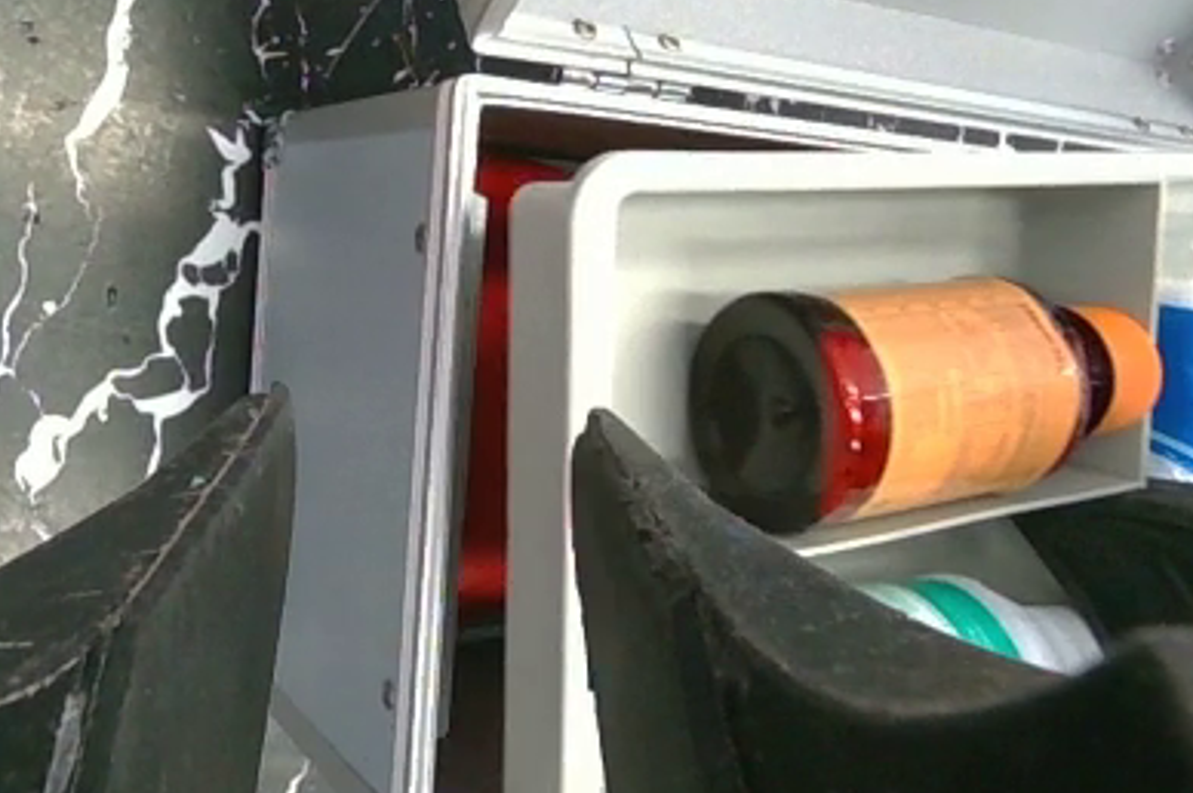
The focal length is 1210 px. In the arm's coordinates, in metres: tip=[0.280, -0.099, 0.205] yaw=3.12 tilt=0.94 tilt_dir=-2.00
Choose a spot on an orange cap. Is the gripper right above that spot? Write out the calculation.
Orange cap: pixel (1136, 361)
Going straight down, the gripper lands at: (97, 324)
Gap right in the picture ≈ 0.171 m
Gap up in the picture ≈ -0.001 m
Picture right, in the arm's axes = (cos(yaw), sin(yaw)) = (cos(3.12), sin(3.12)) = (-1.000, 0.022)
Picture up, in the arm's axes = (-sin(yaw), cos(yaw)) = (-0.022, -1.000)
Move = gap right × picture right + gap up × picture up = 0.171 × (-1.000, 0.022) + (-0.001) × (-0.022, -1.000) = (-0.171, 0.005) m
Goal = tip + move = (0.280, -0.099) + (-0.171, 0.005) = (0.109, -0.094) m
Length of the move = √((-0.171)² + 0.005²) = 0.171 m
Lined up (within 0.02 m)? 0.171 ≥ 0.02, so no
